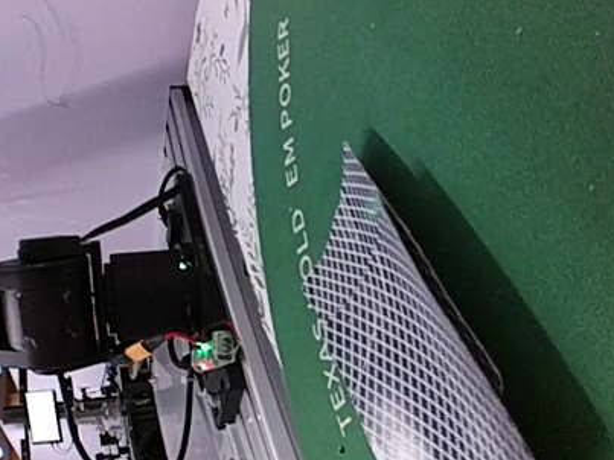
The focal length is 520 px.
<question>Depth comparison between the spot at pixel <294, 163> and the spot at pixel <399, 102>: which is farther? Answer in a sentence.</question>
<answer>The spot at pixel <294, 163> is deeper.</answer>
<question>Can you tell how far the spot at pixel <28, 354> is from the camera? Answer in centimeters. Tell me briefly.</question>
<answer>28.6 centimetres from the camera.</answer>
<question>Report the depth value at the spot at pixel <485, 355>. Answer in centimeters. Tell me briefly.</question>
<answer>Close to 10.1 centimetres.</answer>
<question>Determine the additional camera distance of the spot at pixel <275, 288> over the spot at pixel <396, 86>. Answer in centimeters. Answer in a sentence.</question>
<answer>The spot at pixel <275, 288> sits 9.2 centimetres further back.</answer>
